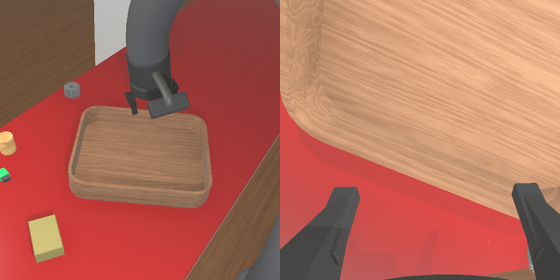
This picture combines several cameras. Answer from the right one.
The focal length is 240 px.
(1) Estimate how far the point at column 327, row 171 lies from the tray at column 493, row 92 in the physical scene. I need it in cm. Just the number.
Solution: 22.0
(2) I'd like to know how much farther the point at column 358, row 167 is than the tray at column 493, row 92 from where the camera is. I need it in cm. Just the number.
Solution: 9.3
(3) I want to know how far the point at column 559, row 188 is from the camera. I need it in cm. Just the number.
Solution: 23.6
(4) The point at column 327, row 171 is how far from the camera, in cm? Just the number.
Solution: 30.6
